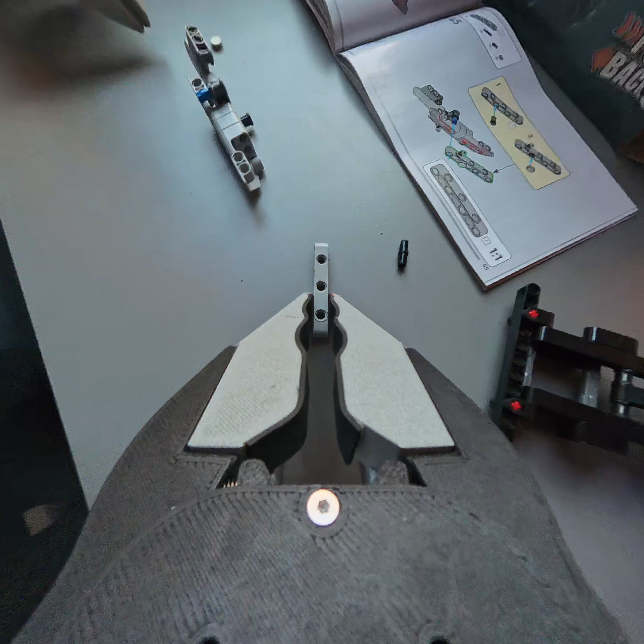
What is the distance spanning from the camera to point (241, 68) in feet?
0.620

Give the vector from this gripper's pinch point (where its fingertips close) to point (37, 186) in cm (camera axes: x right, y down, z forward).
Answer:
(-16.9, -6.6, 0.8)

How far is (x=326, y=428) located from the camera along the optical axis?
5.52 inches

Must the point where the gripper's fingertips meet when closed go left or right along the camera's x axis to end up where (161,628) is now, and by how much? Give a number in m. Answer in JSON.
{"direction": "left", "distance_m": 0.022}

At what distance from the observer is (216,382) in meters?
0.081

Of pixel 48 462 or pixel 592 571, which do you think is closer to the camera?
pixel 592 571

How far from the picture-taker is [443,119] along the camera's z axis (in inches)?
7.30

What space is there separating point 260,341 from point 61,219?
0.157 m

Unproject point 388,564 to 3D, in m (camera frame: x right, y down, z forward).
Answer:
(0.011, 0.039, 0.043)

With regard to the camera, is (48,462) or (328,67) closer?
(48,462)

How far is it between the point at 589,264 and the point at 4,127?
376 mm

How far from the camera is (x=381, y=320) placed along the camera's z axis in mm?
155

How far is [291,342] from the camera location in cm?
9.8

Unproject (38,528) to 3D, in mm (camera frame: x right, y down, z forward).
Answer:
(-163, 119, 156)

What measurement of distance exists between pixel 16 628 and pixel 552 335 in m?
0.329

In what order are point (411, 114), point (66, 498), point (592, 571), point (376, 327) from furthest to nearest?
point (411, 114), point (66, 498), point (592, 571), point (376, 327)

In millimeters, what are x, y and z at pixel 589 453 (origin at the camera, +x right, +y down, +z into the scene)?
(143, 70, 144)

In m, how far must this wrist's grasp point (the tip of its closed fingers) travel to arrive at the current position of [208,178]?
0.104

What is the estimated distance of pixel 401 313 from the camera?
0.513ft

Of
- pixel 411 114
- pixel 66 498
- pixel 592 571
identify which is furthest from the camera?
pixel 411 114

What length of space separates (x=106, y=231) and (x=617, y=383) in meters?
0.283

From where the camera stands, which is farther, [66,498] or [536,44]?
[536,44]

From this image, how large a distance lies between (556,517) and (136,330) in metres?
0.238

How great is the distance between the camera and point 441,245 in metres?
0.167

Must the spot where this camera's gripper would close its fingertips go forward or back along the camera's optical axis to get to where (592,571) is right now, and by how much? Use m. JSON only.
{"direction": "back", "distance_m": 0.020}

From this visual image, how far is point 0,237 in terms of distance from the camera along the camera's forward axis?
202 mm
